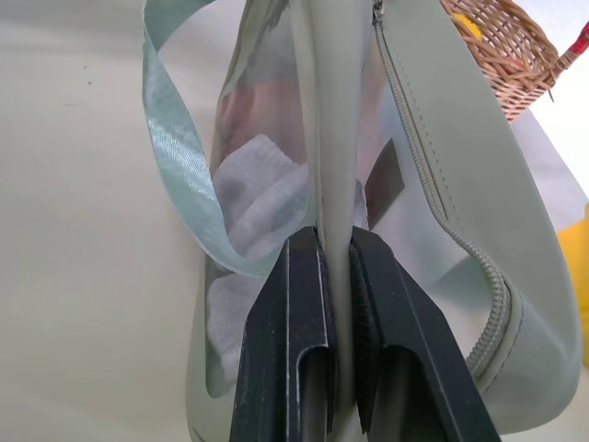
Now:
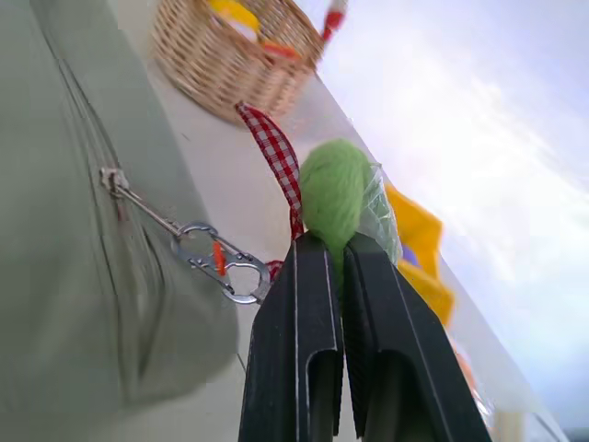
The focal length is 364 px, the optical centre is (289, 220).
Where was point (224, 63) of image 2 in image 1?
hidden
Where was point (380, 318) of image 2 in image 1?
on the gripper
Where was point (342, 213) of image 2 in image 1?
moved
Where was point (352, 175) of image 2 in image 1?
moved
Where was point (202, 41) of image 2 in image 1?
hidden
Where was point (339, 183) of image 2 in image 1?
moved
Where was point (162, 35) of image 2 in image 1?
hidden
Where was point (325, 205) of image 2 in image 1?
moved
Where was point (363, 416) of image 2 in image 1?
on the gripper
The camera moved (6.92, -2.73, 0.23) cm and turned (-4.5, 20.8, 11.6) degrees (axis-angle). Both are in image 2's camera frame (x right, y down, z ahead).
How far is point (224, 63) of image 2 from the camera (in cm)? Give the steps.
In image 1: hidden, so can't triangulate
Depth: about 33.2 cm
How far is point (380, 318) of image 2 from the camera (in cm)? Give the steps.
In image 1: it moves with the camera, so can't triangulate
Depth: about 6.3 cm
